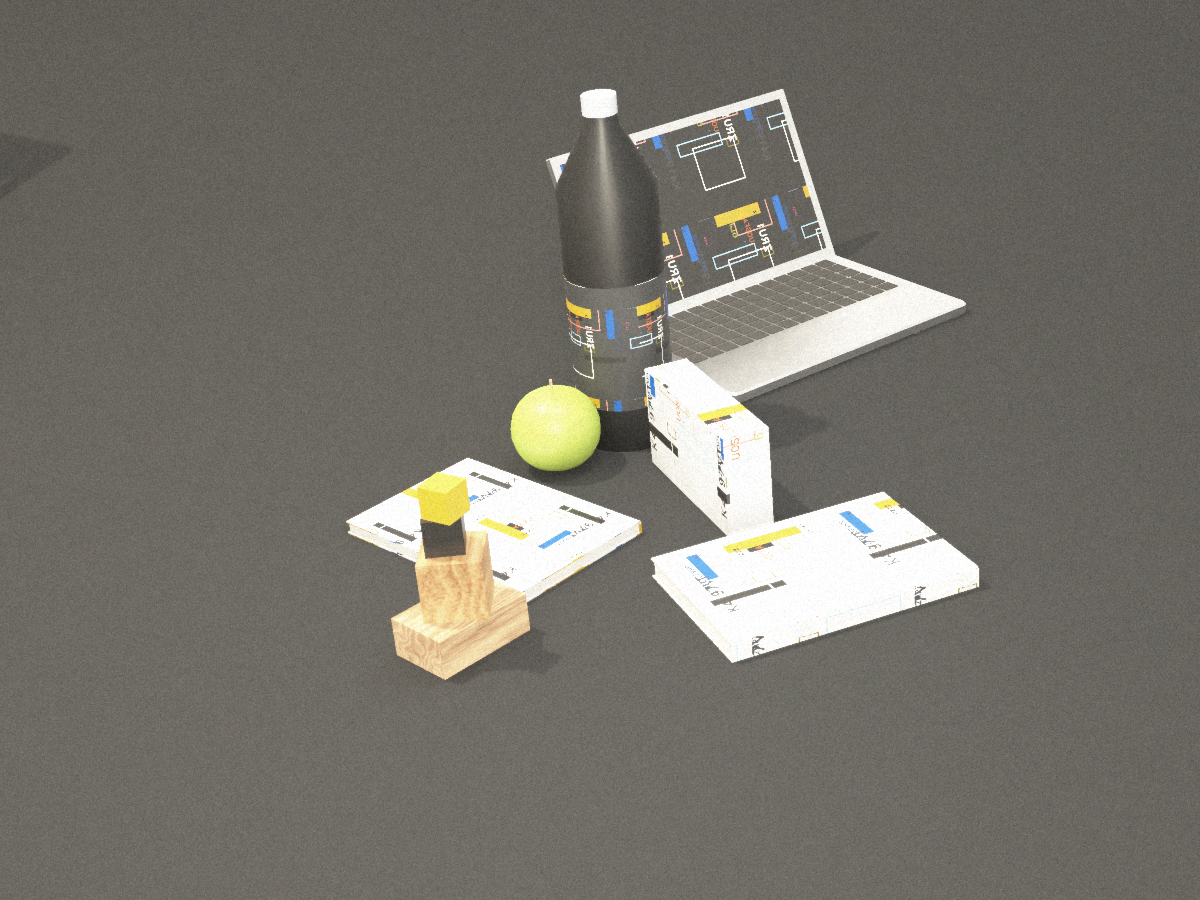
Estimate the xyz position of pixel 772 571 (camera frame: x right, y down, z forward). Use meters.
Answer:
(0.130, 0.092, 1.429)

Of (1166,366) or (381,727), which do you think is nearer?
(381,727)

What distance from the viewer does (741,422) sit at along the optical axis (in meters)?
1.496

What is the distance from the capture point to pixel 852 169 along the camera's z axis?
2307 millimetres

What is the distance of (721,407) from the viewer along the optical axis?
1524 millimetres

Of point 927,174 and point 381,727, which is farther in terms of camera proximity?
point 927,174

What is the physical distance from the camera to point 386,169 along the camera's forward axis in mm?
2474

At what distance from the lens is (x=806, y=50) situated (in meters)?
2.817

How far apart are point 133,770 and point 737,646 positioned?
429 mm

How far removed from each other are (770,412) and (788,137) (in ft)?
1.364

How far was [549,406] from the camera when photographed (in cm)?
161.0

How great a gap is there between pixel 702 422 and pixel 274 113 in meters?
1.455

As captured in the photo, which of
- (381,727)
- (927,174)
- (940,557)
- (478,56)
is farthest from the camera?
(478,56)

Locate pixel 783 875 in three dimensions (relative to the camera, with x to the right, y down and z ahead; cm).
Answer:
(11.0, 25.6, 113.9)

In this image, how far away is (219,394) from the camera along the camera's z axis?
1.863 meters

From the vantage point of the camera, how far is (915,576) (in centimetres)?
140.4

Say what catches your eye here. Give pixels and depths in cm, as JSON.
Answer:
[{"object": "cube", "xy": [457, 583], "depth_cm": 135.8}, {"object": "laptop", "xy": [763, 255], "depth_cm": 197.7}]

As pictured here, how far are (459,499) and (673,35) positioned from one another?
1.773m
